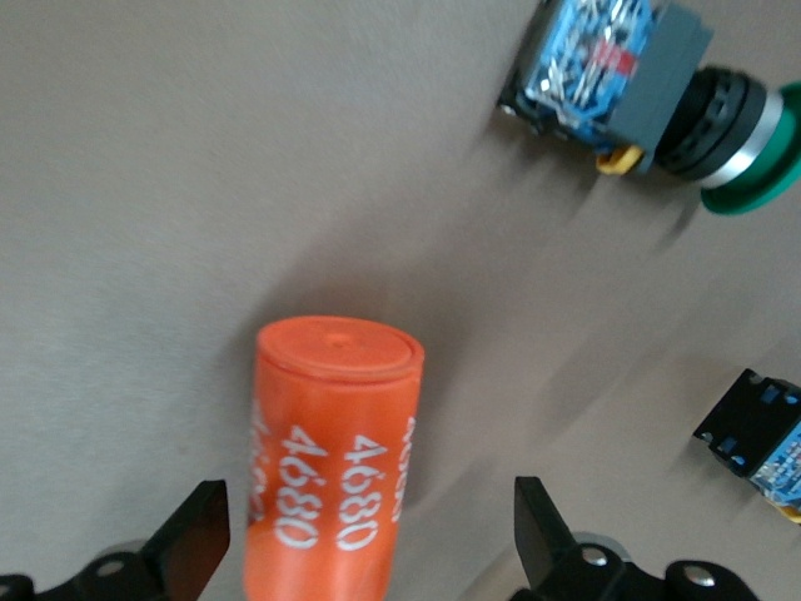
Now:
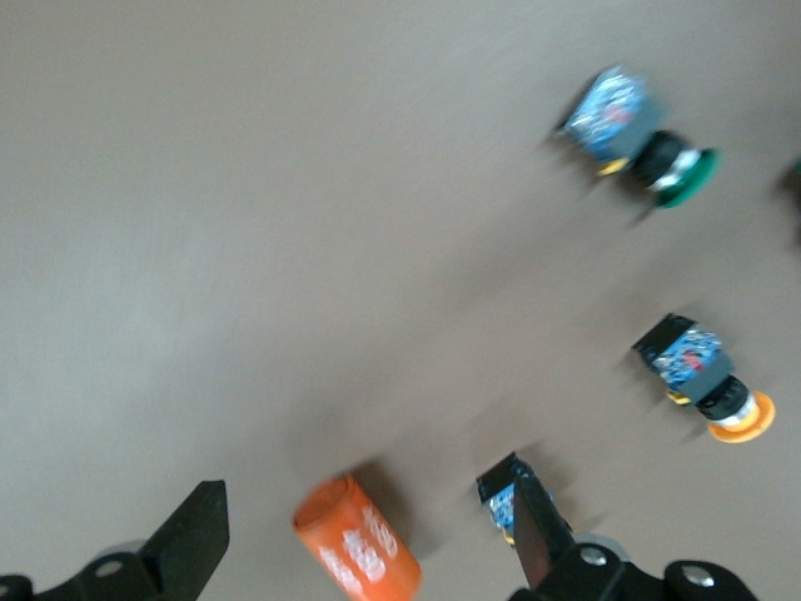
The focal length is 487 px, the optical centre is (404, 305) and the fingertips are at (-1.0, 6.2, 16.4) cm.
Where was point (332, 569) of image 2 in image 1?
out of view
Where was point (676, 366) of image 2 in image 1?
[786, 476]
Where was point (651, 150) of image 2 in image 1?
[690, 117]
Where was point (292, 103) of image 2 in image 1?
out of view
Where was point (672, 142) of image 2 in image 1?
[730, 91]
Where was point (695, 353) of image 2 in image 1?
out of view
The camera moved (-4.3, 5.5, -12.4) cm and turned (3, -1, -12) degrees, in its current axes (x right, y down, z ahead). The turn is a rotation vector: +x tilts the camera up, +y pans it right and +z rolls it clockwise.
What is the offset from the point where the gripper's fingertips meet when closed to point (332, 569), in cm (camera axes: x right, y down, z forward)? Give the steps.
Same point in image 1: out of view, so can't triangulate
Depth by eye ~ 28.4 cm
Right of the camera = (x - centre x) * depth / focal length = (332 - 404) * 28.4 / 487 = -4.2 cm
Down from the camera = (y - centre y) * depth / focal length = (569 - 305) * 28.4 / 487 = 15.4 cm
Offset = (right, down, depth) - fingertips = (-4.2, 15.4, 28.4) - (-1.0, 6.2, 16.4) = (-3.2, 9.2, 12.0) cm
Is that point where the fingertips would close? no
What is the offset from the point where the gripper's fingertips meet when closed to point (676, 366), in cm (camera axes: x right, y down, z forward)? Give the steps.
Same point in image 1: (786, 476)
Lens distortion: small
With the camera's turn undone = (786, 476) rotated by (-3, 1, 12) degrees = (761, 588)
Parallax in y = 588 - 366 = 222 px
Pixels from centre = 588 - 305 = 283 px
Depth = (focal length * move down - pixels from centre * move ahead) / parallax = (487 * 5.5 - 283 * (-12.4)) / 222 = (2678.5 - (-3509.2)) / 222 = 6187.7 / 222 = 27.9 cm
Right of the camera ~ 15.8 cm
Down from the camera ~ 3.5 cm
Offset = (right, down, depth) - fingertips = (15.8, 3.5, 27.9) - (-1.0, 6.2, 16.4) = (16.8, -2.7, 11.5) cm
Is that point where the fingertips would close? no
